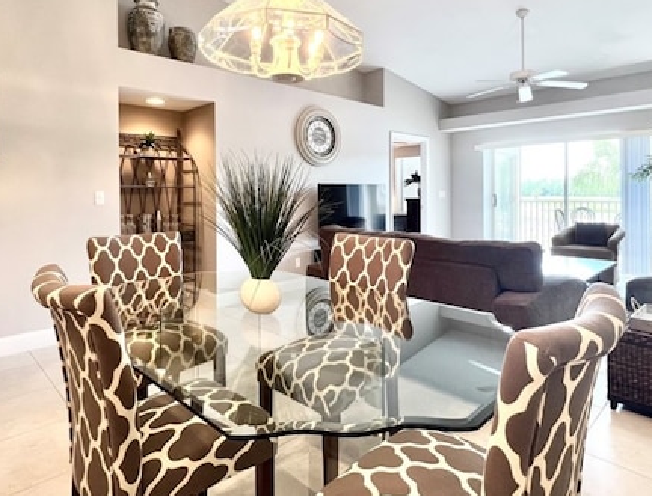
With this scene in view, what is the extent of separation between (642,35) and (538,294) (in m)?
3.65

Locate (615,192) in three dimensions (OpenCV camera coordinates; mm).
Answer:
(4314, -829, 5983)

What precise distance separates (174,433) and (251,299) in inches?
30.9

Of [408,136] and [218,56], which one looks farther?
[408,136]

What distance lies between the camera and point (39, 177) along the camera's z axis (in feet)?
12.1

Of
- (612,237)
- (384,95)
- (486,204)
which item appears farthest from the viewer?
(486,204)

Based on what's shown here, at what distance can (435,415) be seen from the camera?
1.24 metres

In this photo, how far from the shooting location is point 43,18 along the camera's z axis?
3.55 metres

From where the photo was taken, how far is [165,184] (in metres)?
5.22

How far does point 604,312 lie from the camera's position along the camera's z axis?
0.76 m

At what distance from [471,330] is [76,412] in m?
1.52

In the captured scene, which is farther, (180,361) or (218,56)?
(218,56)

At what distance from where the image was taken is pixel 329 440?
5.39ft

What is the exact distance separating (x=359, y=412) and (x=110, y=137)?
358 centimetres

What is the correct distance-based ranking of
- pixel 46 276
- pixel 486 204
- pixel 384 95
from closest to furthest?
pixel 46 276 < pixel 384 95 < pixel 486 204

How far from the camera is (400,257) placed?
2.24 metres

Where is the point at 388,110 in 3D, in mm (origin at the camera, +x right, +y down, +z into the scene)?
(962, -2070, 6302)

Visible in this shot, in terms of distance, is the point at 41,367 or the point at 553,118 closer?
the point at 41,367

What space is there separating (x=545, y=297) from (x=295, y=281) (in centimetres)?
205

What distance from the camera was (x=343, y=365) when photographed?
67.7 inches

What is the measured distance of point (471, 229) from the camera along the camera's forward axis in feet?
24.7

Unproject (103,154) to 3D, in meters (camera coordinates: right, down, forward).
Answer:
(-1.91, -0.83, 3.95)

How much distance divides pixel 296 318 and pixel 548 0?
4.05 metres
